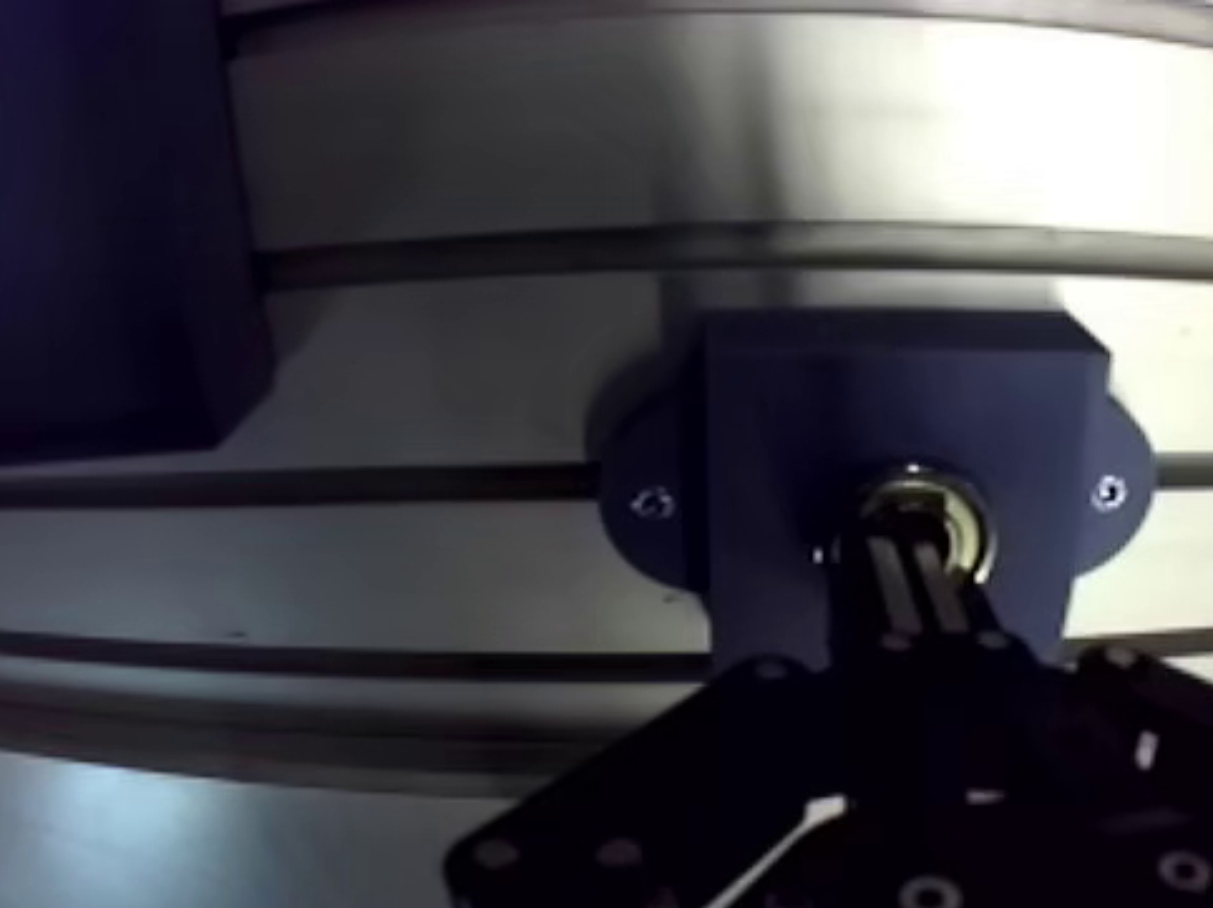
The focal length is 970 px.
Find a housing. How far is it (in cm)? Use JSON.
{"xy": [776, 454], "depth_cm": 17.4}
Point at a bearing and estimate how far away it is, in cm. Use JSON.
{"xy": [957, 504], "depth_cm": 17.5}
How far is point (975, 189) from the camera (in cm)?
17.6
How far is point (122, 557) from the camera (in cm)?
21.2
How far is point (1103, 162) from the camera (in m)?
0.173
